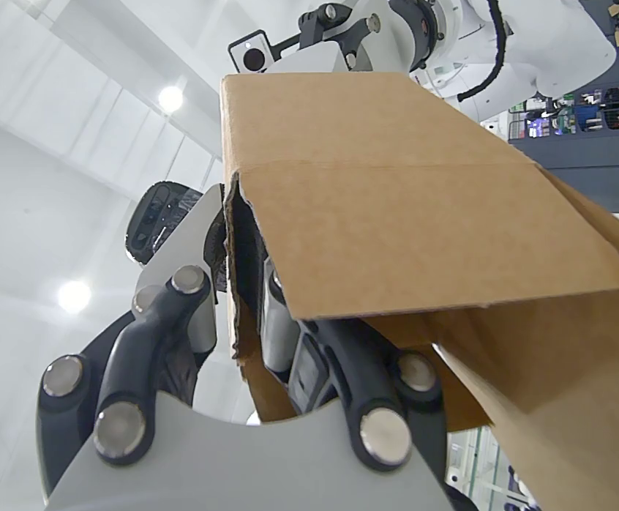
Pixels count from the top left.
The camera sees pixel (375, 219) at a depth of 96 millimetres.
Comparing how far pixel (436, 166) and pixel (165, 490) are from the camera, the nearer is pixel (165, 490).
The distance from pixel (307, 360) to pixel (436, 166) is 70 millimetres.
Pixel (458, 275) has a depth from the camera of 89 millimetres.
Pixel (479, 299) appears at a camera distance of 86 millimetres.
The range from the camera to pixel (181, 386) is 83 millimetres.
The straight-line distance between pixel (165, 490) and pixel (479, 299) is 73 millimetres.
